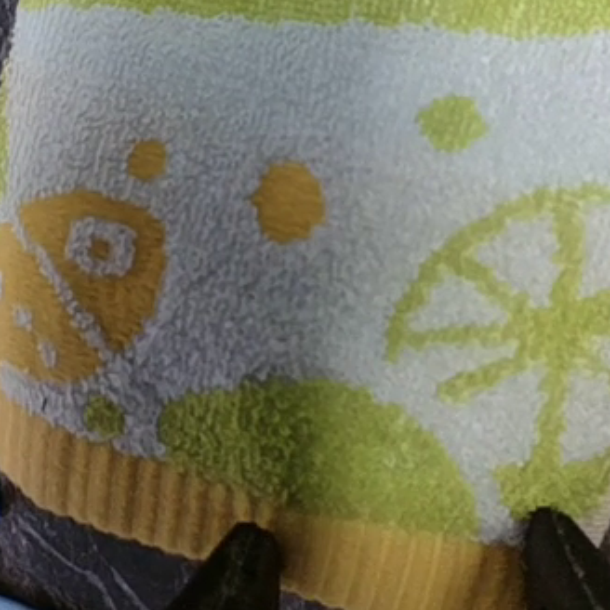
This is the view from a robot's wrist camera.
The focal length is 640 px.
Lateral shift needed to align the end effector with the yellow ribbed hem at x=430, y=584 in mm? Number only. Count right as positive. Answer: 4
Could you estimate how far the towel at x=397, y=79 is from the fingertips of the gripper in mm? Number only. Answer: 72
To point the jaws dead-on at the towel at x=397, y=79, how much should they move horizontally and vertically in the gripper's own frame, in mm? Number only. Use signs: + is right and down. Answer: (-1, -68)
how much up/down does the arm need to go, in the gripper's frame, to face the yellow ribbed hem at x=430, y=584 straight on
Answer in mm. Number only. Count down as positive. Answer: 4
